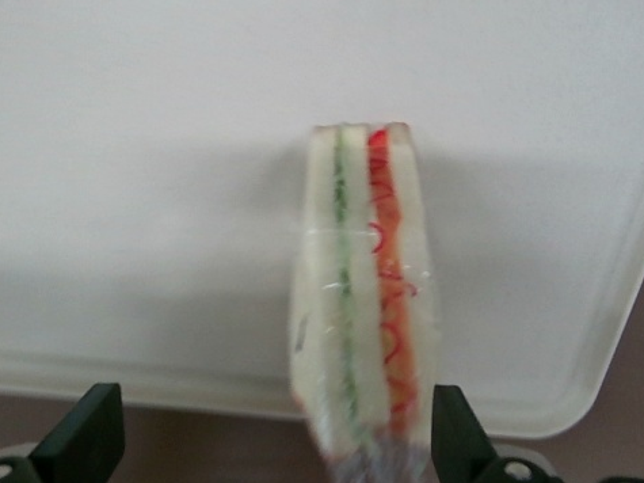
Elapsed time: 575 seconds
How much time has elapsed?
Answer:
575 seconds have elapsed.
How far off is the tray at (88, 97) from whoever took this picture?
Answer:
approx. 0.243 meters
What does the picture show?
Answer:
A wrapped sandwich with green and orange-red fillings sits on a white tray between two black gripper fingers.
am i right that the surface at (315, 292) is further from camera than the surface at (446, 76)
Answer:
no
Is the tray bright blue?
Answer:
No, it's white.
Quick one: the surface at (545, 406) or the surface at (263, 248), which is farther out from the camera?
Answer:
the surface at (545, 406)
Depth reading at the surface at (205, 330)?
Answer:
approx. 0.290 meters
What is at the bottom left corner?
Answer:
A black gripper finger.
